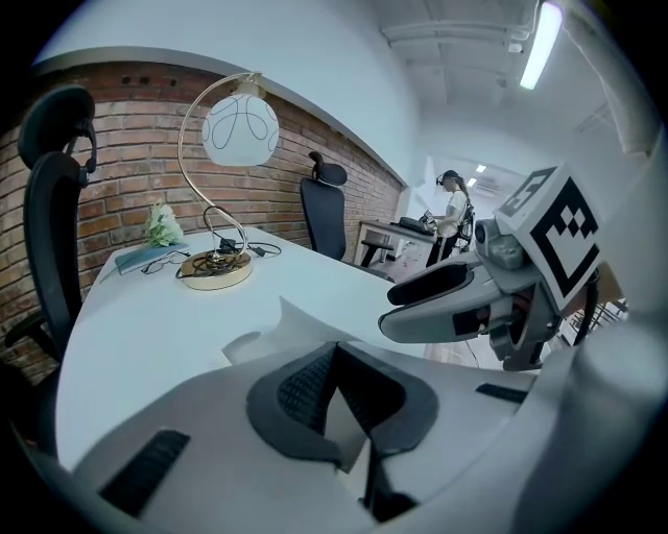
### Quick sanity check: point (x=340, y=193) more than 200 centimetres out from the camera?
No.

### Can you tell if point (x=210, y=365) is closer to the camera than point (x=366, y=212)?
Yes.

### What is the distance between the camera and point (x=458, y=350)?
~109.9 centimetres.

### Checking: how far is point (x=210, y=365) from point (x=366, y=212)?
~186.2 centimetres.

### Is the gap between the camera and point (x=372, y=231) smaller than 400 centimetres?
Yes.

### Depth check: which is nearer the camera, point (x=410, y=181) or point (x=301, y=242)?
Point (x=301, y=242).

